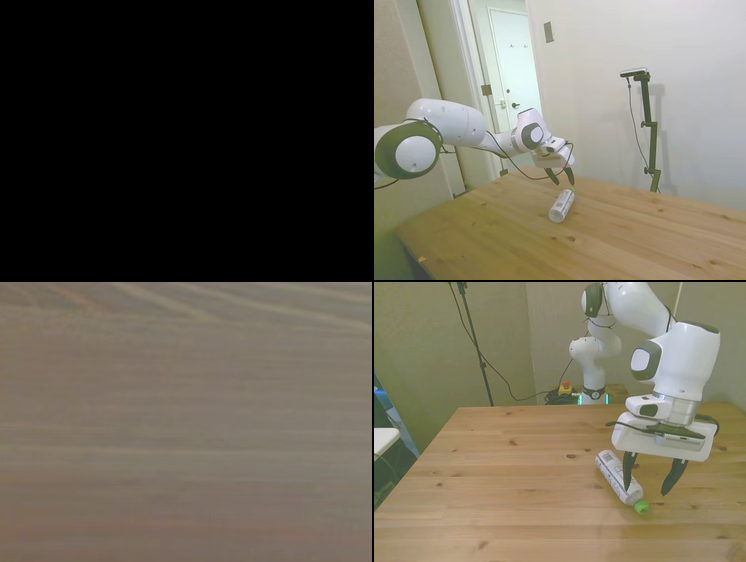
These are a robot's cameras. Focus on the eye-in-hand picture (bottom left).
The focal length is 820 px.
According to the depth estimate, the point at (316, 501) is 22.7 cm from the camera.
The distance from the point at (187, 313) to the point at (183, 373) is 1.9 cm.
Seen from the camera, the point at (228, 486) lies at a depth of 22.6 cm.
